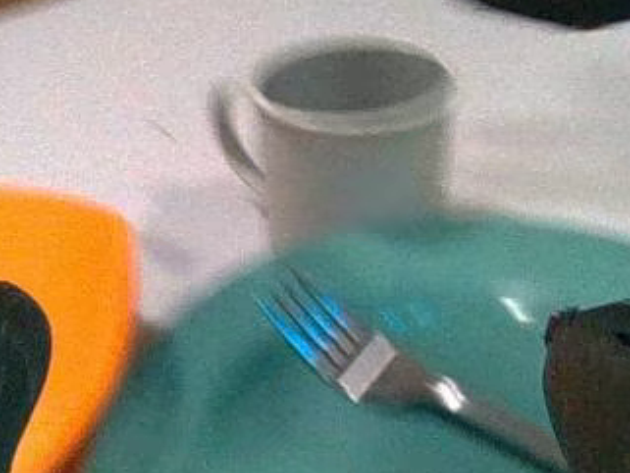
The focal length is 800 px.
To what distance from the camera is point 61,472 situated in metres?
0.242

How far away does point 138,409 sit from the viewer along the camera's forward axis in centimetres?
24.0

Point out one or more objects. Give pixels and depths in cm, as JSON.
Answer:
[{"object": "grey mug", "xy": [352, 128], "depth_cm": 28.3}]

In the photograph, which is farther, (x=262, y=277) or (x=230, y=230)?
(x=230, y=230)

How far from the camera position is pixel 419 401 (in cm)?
26.4

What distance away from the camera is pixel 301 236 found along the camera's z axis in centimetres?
31.5

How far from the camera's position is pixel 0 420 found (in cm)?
7.9

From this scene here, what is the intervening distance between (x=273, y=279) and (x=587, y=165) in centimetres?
18.6

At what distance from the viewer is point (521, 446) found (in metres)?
0.246

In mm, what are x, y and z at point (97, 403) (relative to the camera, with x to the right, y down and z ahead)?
(-59, 45, 208)

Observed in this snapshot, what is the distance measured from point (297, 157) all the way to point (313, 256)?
1.44 inches

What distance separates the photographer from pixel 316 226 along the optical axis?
30.8 cm

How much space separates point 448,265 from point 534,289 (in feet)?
0.100

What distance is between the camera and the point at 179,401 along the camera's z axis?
250 millimetres

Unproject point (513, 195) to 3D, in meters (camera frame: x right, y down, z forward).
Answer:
(0.090, -0.018, 0.376)
